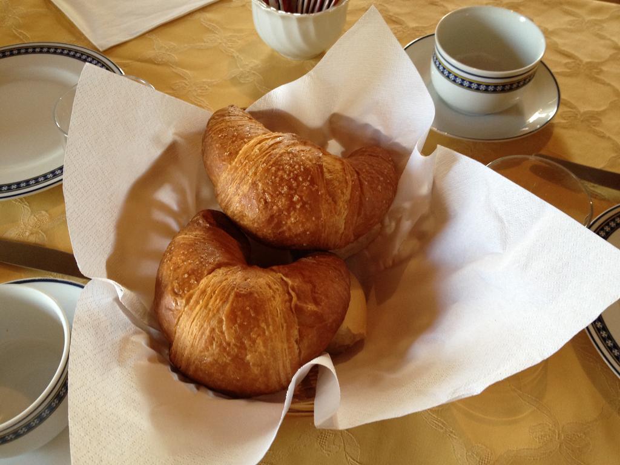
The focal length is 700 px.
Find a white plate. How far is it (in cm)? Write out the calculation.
Pixel: (496, 122)
Edge pixels: (405, 51), (550, 120)
Size in the image = sqrt((550 - 405)^2 + (120 - 51)^2) = 161 px
Real size: about 14.0 cm
Depth = focal length * real size / size in the image = 700 * 14.0 / 161 = 60.9 cm
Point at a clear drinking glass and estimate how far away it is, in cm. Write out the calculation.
Pixel: (547, 183)
Edge pixels: (501, 157), (591, 208)
Size in the image = sqrt((591 - 501)^2 + (208 - 157)^2) = 103 px
Real size: about 8.5 cm
Depth = focal length * real size / size in the image = 700 * 8.5 / 103 = 57.8 cm
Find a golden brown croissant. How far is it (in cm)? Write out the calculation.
Pixel: (244, 309)
Edge pixels: (157, 283), (333, 333)
Size in the image = sqrt((333 - 157)^2 + (333 - 283)^2) = 183 px
Real size: about 12.3 cm
Depth = focal length * real size / size in the image = 700 * 12.3 / 183 = 47.0 cm
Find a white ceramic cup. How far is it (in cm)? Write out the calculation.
Pixel: (485, 58)
Edge pixels: (438, 92), (533, 23)
Size in the image = sqrt((533 - 438)^2 + (92 - 23)^2) = 117 px
Real size: about 10.1 cm
Depth = focal length * real size / size in the image = 700 * 10.1 / 117 = 60.4 cm
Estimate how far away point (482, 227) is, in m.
0.501
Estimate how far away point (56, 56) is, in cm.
66.8
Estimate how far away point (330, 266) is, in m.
0.497
